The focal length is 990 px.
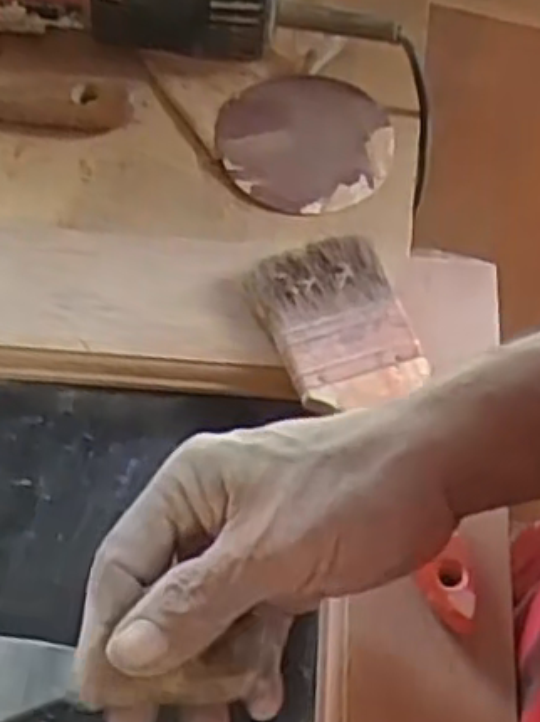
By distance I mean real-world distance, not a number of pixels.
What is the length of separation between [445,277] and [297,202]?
101mm

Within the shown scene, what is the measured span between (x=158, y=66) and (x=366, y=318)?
230mm

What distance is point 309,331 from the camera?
0.453m

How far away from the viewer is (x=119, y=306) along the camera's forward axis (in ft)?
1.548

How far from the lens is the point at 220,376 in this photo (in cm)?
46.2

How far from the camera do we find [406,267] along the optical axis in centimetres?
49.2

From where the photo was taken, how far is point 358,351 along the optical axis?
0.451 metres

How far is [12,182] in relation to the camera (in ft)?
1.822

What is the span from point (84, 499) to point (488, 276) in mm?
225

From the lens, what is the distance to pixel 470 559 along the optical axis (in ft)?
1.315

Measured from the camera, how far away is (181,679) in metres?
0.332

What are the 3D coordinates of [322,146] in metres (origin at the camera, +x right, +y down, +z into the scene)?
(0.029, -0.118, 0.567)

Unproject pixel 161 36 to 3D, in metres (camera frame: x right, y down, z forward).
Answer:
(-0.062, -0.182, 0.581)

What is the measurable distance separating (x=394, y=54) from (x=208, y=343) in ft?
0.717

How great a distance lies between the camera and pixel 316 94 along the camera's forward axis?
1.939 feet

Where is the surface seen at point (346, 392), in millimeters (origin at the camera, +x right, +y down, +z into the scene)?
(34, 14, 444)
